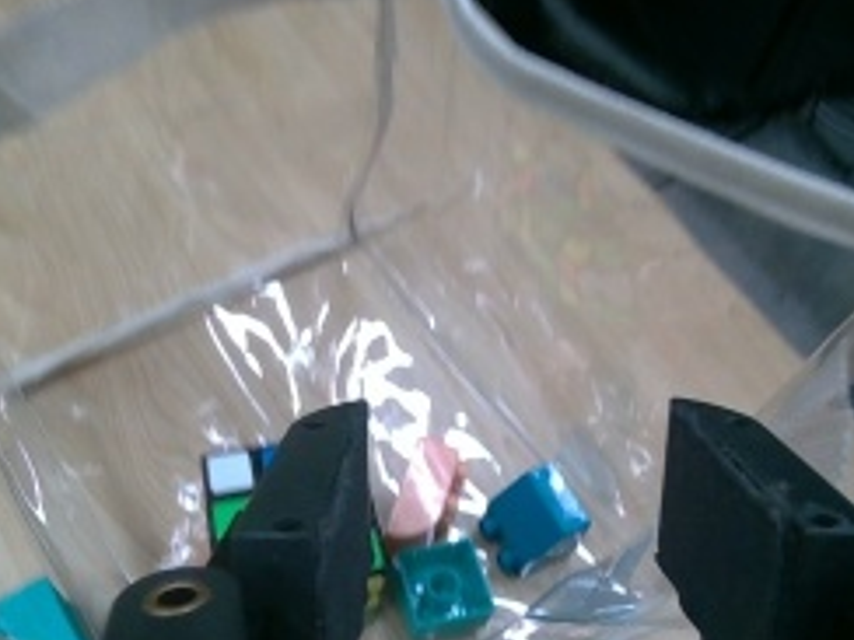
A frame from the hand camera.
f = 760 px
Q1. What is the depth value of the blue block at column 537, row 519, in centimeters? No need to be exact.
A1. 31 cm

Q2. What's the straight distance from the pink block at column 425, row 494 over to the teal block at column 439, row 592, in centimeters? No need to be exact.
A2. 4 cm

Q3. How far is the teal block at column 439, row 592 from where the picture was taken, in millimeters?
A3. 290 mm

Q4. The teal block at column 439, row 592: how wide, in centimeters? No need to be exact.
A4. 3 cm

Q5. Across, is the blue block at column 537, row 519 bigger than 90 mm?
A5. no

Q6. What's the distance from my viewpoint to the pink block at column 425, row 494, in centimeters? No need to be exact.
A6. 30 cm

